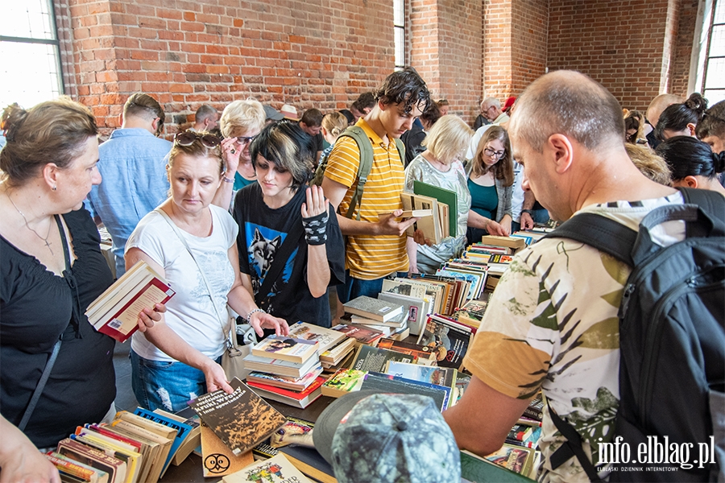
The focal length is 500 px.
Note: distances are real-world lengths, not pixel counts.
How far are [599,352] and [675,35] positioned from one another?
41.2 ft

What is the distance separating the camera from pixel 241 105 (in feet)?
11.8

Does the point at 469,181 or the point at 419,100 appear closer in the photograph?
the point at 419,100

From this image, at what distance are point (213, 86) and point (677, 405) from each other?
4.81 meters

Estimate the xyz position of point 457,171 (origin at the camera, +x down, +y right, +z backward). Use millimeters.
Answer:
(-489, 662, -3490)

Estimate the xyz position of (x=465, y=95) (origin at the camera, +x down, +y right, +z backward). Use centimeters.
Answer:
(-263, 184, -903)

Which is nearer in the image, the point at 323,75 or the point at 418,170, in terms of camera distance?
the point at 418,170

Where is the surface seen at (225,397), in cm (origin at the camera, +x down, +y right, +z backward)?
(48, -42, -156)

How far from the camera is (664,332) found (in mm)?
832

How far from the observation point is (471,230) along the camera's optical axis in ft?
13.3

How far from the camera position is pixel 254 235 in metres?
2.24

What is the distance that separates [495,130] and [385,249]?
167 cm

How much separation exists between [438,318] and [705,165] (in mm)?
1358

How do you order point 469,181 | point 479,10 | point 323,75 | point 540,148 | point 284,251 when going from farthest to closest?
point 479,10
point 323,75
point 469,181
point 284,251
point 540,148

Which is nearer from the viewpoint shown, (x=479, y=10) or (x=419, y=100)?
(x=419, y=100)

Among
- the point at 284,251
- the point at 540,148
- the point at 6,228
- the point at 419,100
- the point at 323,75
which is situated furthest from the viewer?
the point at 323,75

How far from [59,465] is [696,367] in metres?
1.42

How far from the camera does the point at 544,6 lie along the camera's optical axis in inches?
419

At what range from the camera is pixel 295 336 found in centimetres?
190

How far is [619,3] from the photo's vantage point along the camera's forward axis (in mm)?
10414

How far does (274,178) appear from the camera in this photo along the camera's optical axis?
2145 millimetres

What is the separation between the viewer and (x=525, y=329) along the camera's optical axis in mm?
986

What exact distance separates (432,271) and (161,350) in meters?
2.06
